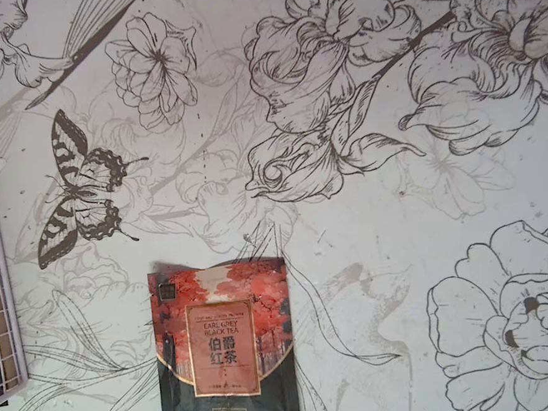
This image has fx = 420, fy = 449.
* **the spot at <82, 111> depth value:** 10 inches
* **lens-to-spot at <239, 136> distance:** 10 inches
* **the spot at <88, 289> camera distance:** 10 inches
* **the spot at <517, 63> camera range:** 9 inches
